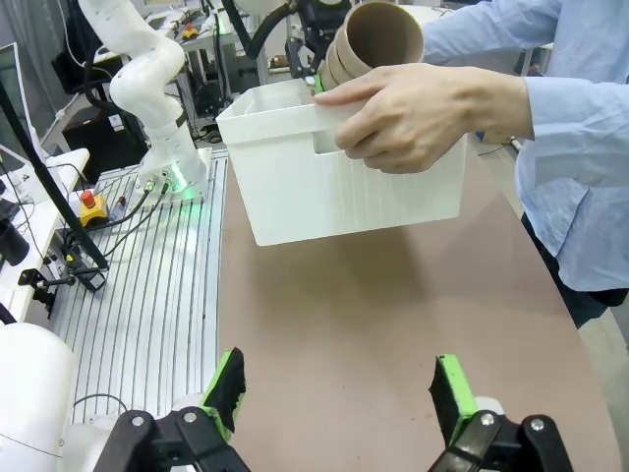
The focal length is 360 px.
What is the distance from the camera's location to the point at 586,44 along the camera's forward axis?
1.114ft

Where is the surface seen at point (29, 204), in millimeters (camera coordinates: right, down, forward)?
(-885, -133, 832)

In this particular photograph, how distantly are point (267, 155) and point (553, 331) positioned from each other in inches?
20.75

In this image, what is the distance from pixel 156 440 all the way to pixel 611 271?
66.5cm

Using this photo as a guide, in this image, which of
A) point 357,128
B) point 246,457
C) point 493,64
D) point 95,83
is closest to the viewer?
point 357,128

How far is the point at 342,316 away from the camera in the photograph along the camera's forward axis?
0.54m

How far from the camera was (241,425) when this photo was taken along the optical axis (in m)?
0.44

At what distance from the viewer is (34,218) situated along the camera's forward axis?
2.587ft

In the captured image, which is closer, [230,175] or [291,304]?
[291,304]

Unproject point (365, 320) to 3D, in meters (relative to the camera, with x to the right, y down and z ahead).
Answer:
(0.078, 0.113, 0.533)

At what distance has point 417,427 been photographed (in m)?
0.42

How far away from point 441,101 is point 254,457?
0.47m

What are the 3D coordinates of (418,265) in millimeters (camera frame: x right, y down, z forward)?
(179, 32, 591)

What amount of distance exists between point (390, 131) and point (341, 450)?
1.275ft

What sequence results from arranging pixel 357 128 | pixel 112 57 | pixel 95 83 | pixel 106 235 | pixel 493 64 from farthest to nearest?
pixel 493 64 > pixel 95 83 > pixel 112 57 > pixel 106 235 > pixel 357 128

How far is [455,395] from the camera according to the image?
0.308ft

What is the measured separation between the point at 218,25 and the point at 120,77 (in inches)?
61.87

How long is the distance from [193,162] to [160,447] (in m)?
0.96

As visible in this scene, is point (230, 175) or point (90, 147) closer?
point (230, 175)

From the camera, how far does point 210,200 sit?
933 millimetres

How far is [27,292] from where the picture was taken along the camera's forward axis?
24.88 inches

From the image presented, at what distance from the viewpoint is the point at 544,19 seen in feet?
1.41

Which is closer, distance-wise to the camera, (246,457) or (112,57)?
(246,457)
